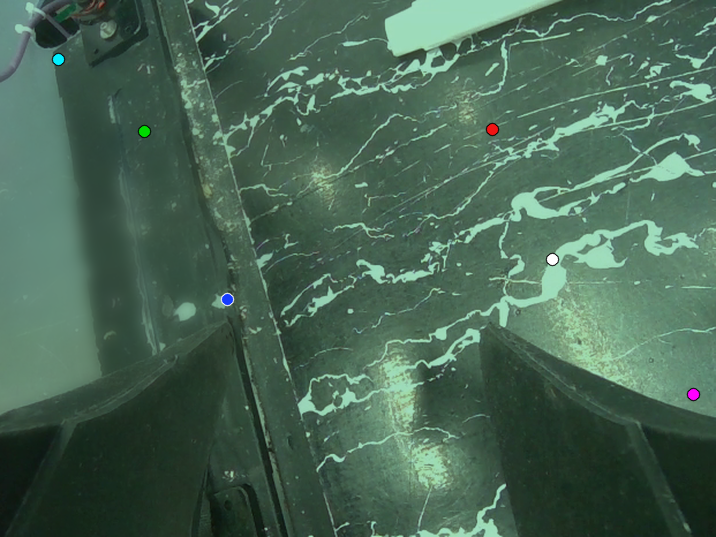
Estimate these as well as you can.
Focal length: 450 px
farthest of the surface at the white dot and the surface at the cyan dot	The surface at the cyan dot.
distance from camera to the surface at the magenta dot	220 mm.
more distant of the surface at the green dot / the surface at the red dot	The surface at the green dot.
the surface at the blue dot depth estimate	334 mm.
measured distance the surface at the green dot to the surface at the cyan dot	167 mm.
